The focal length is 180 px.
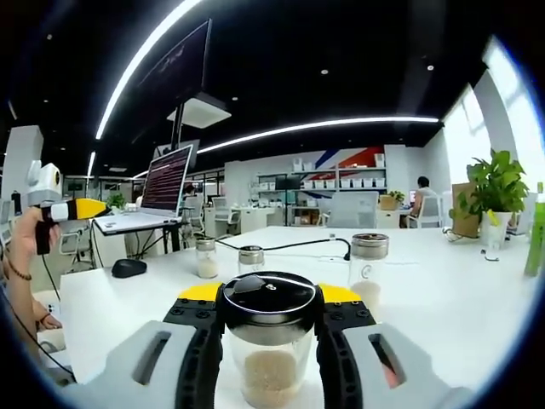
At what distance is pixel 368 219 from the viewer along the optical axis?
1.306m

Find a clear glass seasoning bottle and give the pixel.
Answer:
[269, 341]

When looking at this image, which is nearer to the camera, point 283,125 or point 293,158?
point 283,125

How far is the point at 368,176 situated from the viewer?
14.140ft

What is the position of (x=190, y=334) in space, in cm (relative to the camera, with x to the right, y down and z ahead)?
(-3.1, 5.0, 5.0)

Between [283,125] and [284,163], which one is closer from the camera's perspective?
[283,125]

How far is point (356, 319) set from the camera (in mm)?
60

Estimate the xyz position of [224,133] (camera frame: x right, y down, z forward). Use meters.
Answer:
(-1.179, -1.790, 4.188)

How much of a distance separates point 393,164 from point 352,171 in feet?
4.031

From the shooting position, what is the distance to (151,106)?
0.534 metres

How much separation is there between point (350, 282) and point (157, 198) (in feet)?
2.152

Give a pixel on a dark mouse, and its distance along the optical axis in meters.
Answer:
[129, 268], 0.308 meters

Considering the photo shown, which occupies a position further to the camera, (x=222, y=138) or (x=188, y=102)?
(x=222, y=138)

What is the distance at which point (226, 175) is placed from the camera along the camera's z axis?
17.168ft

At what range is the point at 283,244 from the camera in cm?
71.6

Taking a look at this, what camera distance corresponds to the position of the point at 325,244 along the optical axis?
2.213ft

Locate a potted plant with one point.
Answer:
(491,201)

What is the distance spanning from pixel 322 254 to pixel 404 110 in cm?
376.7

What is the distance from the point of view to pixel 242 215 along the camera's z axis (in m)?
3.576

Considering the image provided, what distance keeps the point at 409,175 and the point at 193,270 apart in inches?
204.75

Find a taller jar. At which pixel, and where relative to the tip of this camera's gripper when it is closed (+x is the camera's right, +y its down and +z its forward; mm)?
(368,271), offset (115, 32, 70)
